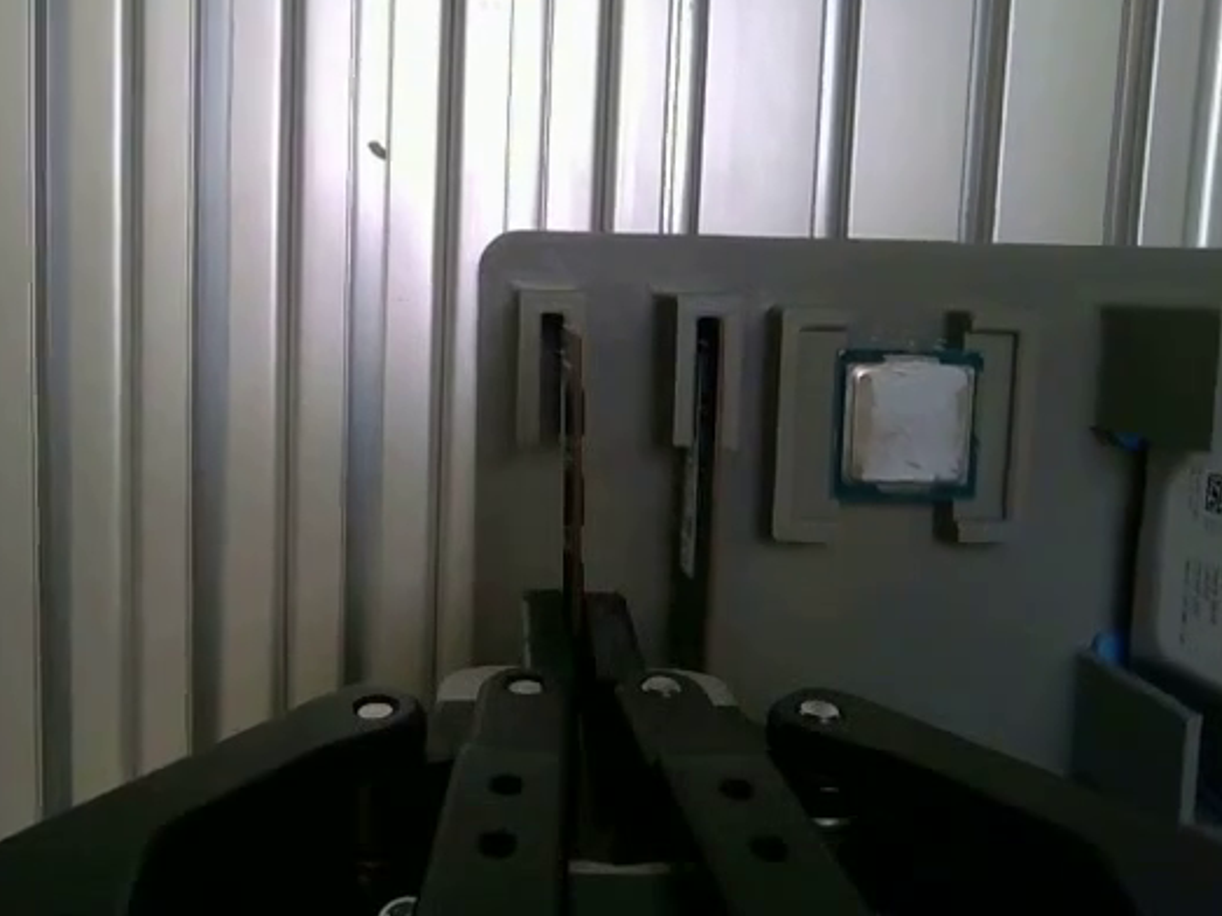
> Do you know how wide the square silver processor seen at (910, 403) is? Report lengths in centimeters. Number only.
3.2
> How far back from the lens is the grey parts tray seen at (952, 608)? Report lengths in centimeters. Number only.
23.9
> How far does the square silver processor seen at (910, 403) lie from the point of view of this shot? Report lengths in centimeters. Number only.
22.3
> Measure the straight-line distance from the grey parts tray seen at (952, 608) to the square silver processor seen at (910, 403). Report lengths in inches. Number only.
2.4
